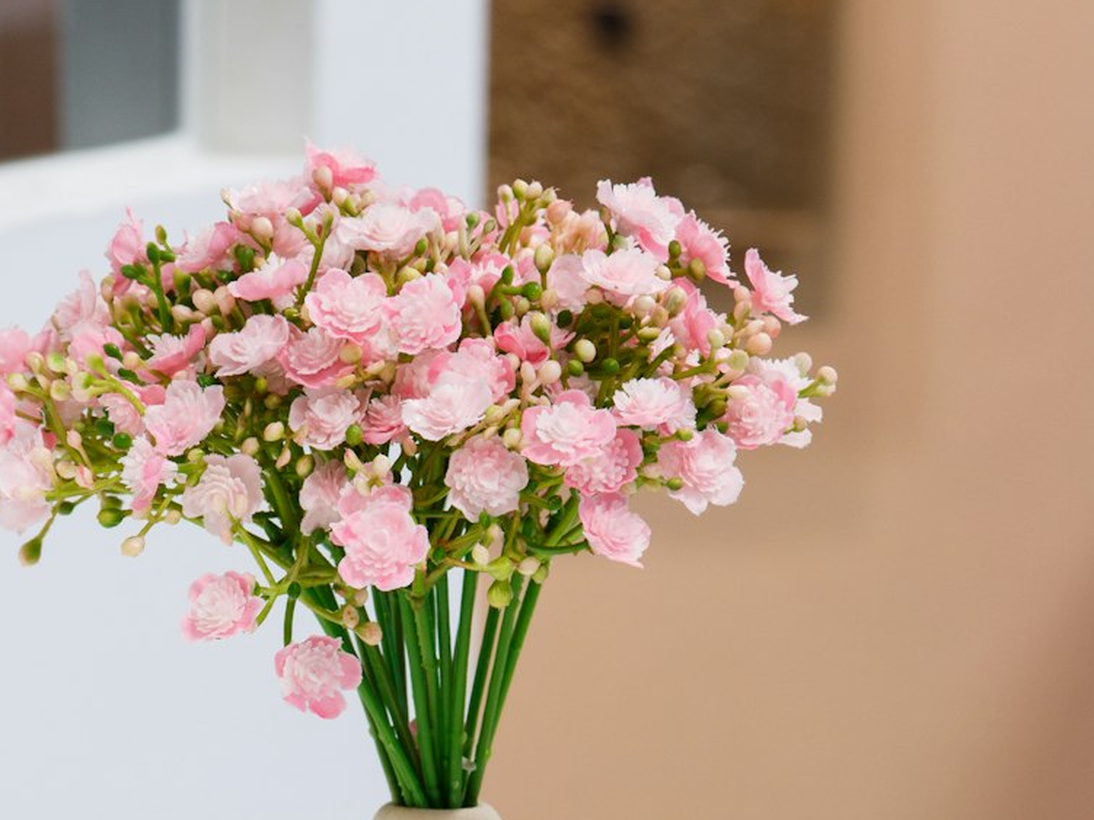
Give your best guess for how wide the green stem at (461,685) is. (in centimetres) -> 0.3 centimetres.
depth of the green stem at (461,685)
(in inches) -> 36.2 inches.
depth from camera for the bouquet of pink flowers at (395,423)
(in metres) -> 0.865 metres.
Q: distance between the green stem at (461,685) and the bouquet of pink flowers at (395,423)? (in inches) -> 3.2 inches.
